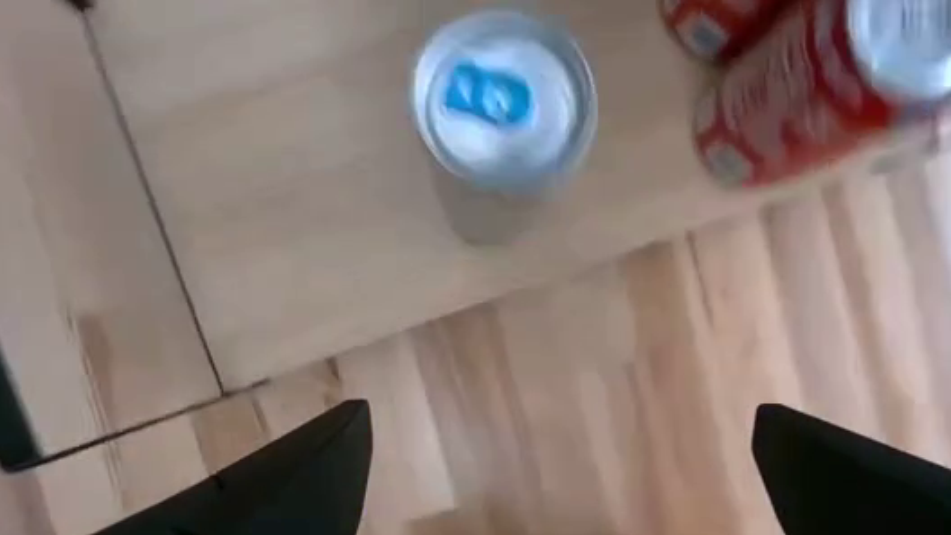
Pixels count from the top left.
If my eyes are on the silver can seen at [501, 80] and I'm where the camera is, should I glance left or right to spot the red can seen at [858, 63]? right
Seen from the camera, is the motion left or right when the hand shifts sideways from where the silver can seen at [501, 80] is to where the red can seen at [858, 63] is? right
